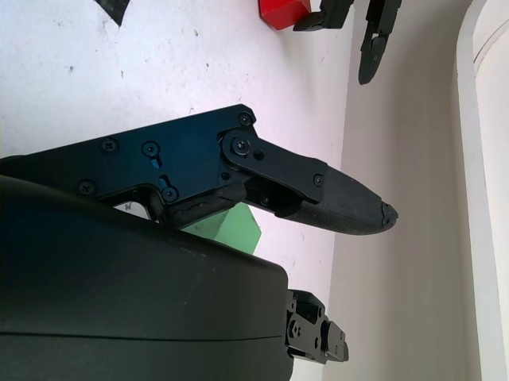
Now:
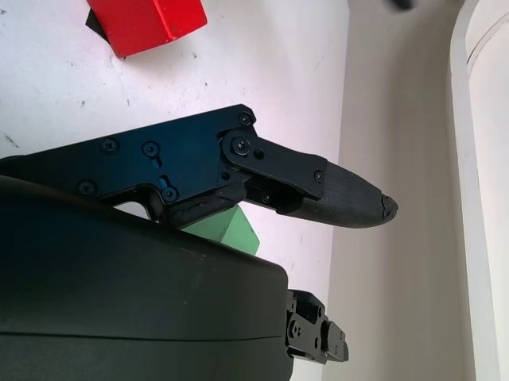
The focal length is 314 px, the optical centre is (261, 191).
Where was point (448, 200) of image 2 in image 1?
[454, 201]
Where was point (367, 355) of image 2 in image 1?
[368, 359]
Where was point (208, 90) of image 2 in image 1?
[210, 71]
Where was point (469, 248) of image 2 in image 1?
[476, 249]
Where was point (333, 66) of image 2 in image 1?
[337, 63]
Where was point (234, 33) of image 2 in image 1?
[238, 16]
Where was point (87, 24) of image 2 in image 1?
out of view
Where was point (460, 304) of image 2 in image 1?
[466, 308]
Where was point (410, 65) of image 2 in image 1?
[416, 64]
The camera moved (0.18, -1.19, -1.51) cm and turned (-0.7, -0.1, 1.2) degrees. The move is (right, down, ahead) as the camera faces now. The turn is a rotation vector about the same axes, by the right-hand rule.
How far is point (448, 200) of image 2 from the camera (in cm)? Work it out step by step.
Match in image 1: (454, 201)
Lens distortion: small
Without the rotation = (454, 201) rotated by (0.7, 0.1, -1.2) degrees = (455, 193)
Parallax in x = 455 − 448 = 7 px, too small to triangulate
Depth ≈ 56.3 cm
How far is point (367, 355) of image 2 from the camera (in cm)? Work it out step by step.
Match in image 1: (368, 359)
Lens distortion: small
Without the rotation = (368, 359) rotated by (0.7, 0.1, -1.2) degrees = (371, 352)
Parallax in x = 371 − 367 = 4 px, too small to triangulate
Depth ≈ 51.9 cm
